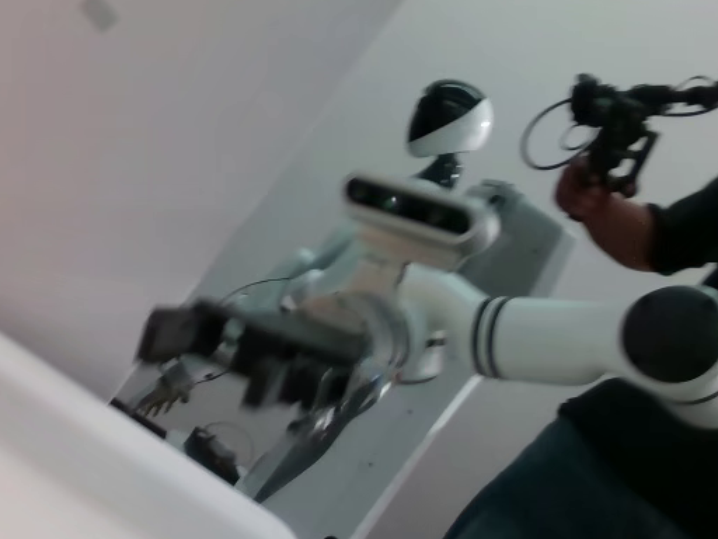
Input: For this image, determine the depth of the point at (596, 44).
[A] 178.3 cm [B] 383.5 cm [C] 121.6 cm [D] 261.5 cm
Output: [D] 261.5 cm
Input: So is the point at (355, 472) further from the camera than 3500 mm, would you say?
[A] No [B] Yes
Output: [A] No
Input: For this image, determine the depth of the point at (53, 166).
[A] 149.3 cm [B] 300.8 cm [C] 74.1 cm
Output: [C] 74.1 cm
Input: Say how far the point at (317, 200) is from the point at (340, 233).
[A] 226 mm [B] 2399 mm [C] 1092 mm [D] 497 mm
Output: [D] 497 mm
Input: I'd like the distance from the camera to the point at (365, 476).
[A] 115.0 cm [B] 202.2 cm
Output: [B] 202.2 cm
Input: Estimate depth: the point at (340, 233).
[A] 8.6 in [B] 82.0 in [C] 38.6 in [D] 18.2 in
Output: [B] 82.0 in
